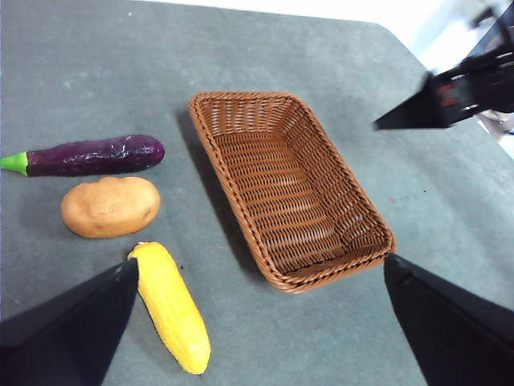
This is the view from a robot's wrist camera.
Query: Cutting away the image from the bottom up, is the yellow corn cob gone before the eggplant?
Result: yes
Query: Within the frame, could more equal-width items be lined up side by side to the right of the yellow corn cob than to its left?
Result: yes
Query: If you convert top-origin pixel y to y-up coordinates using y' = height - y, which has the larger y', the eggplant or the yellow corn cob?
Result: the eggplant
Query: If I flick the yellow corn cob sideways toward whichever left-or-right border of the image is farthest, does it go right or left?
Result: right
